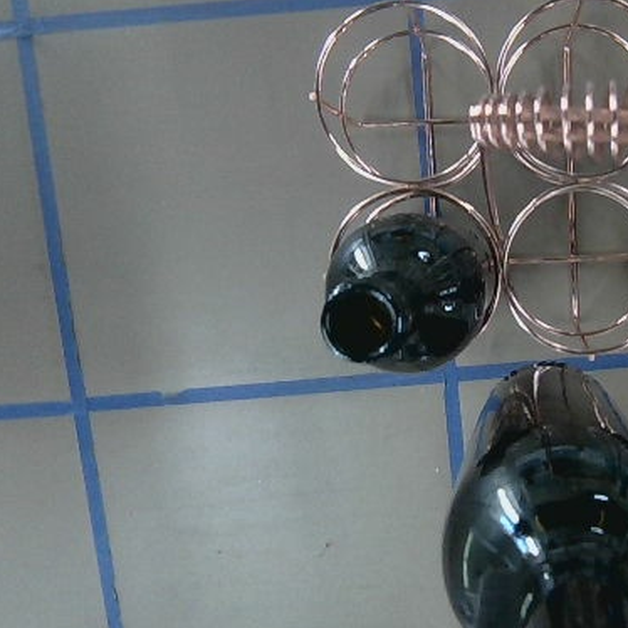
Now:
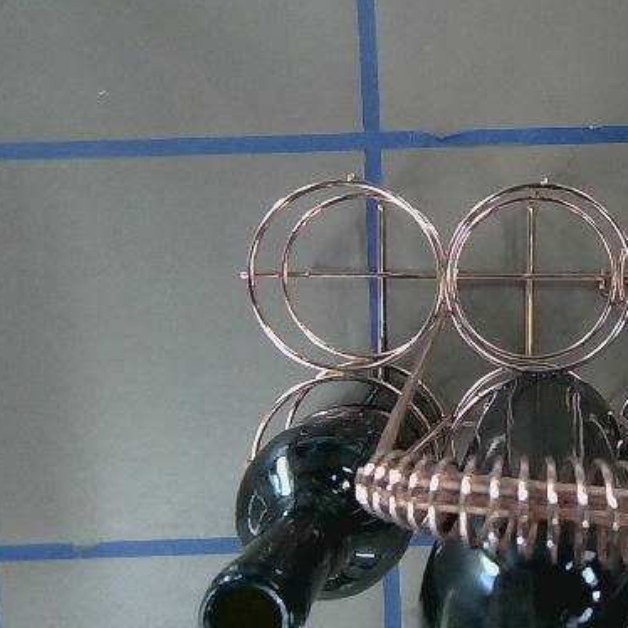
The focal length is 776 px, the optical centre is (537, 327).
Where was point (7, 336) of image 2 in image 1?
[85, 200]
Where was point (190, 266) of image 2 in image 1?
[249, 124]
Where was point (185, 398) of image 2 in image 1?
[253, 251]
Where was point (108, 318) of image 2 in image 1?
[176, 178]
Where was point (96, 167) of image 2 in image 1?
[155, 33]
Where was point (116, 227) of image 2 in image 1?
[178, 91]
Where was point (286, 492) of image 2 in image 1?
[370, 266]
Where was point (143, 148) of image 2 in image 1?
[198, 13]
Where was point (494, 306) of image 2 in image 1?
hidden
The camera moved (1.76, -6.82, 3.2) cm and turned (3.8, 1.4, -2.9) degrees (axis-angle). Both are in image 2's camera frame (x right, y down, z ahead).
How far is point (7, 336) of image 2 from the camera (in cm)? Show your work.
Match in image 1: (85, 200)
Lens distortion: small
Corrected for the turn = (85, 200) rotated by (-3.8, -1.4, 2.9) degrees = (70, 228)
Shift in y = 228 - 336 = -108 px
Pixels from centre = 228 - 327 = -99 px
Depth = (focal length × move down - pixels from centre × move ahead) / shift = (776 × (-6.82) - (-99) × 3.2) / (-108) = (-5292.32 - (-316.8)) / (-108) = -4975.52 / (-108) = 46.1 cm
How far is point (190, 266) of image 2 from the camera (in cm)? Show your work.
Match in image 1: (249, 124)
Lens distortion: small
Corrected for the turn = (249, 124) rotated by (-3.8, -1.4, 2.9) degrees = (241, 162)
Shift in y = 162 - 266 = -104 px
Pixels from centre = 162 - 327 = -165 px
Depth = (focal length × move down - pixels from centre × move ahead) / shift = (776 × (-6.82) - (-165) × 3.2) / (-104) = (-5292.32 - (-528)) / (-104) = -4764.32 / (-104) = 45.8 cm
